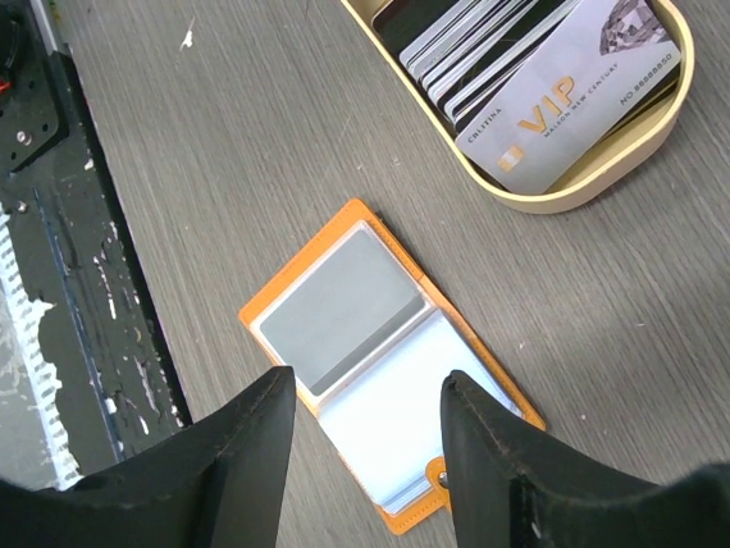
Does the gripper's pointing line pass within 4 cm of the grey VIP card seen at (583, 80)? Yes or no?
No.
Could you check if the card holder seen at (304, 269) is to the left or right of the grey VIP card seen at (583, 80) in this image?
left
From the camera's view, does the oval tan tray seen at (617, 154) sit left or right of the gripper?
right
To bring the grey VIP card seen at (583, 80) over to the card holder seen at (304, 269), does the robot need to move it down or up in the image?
down
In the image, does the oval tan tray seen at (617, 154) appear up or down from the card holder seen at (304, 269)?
up
